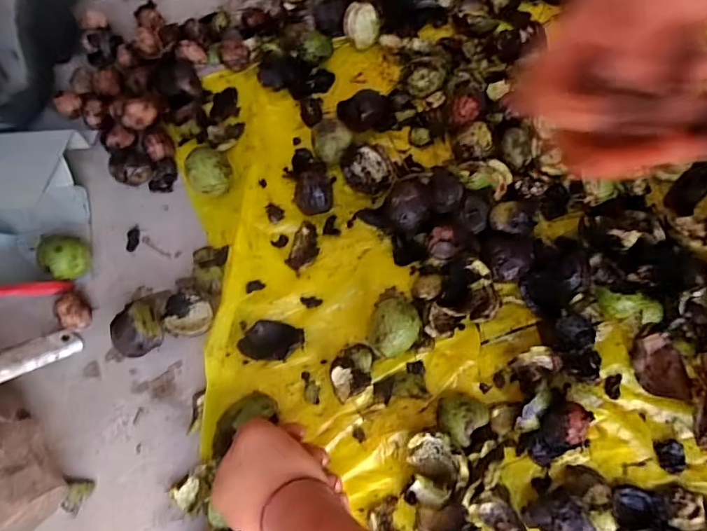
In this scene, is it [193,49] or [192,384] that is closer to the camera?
[192,384]

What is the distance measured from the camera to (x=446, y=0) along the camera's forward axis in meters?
0.551

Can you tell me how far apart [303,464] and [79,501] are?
20.6cm

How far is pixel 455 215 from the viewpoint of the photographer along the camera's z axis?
0.433 m

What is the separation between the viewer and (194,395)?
40.8 cm

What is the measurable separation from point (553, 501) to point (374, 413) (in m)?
0.147

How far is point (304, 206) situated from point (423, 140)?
0.463 ft

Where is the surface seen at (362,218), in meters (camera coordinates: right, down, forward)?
(0.008, -0.044, 0.447)

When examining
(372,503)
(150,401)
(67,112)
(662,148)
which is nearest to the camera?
(662,148)

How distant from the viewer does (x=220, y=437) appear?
387 millimetres

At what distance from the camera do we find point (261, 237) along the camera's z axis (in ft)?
1.512

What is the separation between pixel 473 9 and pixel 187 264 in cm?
43.8

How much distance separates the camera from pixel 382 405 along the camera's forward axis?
15.68 inches

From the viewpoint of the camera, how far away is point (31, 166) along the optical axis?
1.529 ft

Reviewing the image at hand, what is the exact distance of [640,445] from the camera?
37.4 centimetres

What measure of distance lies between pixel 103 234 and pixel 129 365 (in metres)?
0.139

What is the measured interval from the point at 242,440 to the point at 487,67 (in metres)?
0.434

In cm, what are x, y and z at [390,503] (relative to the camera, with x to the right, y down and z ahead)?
(2.9, 18.8, 37.2)

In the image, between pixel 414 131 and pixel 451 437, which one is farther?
pixel 414 131

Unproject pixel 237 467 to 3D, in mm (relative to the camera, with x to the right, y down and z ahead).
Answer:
(-80, 140, 327)

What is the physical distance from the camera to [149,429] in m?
0.404

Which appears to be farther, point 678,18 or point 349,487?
point 349,487

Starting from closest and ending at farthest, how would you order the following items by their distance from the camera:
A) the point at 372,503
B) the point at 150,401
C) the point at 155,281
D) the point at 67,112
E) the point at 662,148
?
the point at 662,148 < the point at 372,503 < the point at 150,401 < the point at 155,281 < the point at 67,112
